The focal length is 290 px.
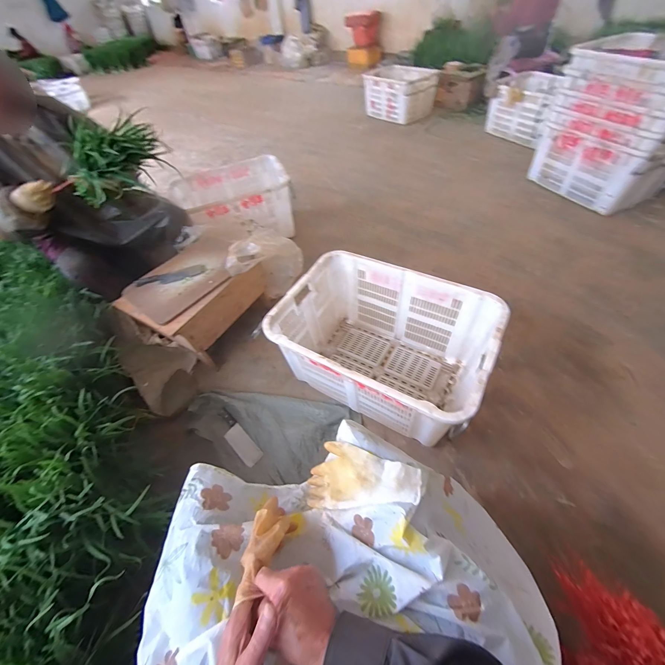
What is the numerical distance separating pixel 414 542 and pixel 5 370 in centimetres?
118.2

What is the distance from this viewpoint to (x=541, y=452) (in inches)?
38.00

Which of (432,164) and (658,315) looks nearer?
(658,315)

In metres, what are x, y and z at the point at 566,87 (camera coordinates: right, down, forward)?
(1.260, -1.318, 1.565)

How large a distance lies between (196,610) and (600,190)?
7.702 feet

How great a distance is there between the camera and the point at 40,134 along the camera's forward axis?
101.8cm

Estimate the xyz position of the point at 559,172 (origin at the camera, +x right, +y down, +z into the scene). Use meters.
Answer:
(1.360, -0.961, 1.748)

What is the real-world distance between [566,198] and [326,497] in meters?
2.199

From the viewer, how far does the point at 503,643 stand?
392 mm

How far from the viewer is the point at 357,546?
0.484 meters

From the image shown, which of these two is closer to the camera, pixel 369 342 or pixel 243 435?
pixel 243 435

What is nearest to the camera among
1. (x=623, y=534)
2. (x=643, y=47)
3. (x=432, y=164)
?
(x=623, y=534)

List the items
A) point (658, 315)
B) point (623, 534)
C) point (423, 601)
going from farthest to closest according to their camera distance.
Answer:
point (658, 315) > point (623, 534) > point (423, 601)

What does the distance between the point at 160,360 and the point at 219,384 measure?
26.1 cm

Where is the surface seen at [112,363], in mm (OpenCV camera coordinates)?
(-739, 106, 980)

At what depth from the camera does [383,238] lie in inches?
70.59

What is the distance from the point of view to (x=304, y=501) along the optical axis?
0.622 meters

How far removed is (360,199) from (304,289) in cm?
125.1

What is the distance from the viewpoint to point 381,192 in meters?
2.050

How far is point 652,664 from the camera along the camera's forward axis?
47.5 cm

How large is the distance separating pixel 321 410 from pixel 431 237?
4.176 feet

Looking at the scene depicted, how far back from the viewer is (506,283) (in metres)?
1.400

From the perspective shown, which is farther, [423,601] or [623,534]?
[623,534]
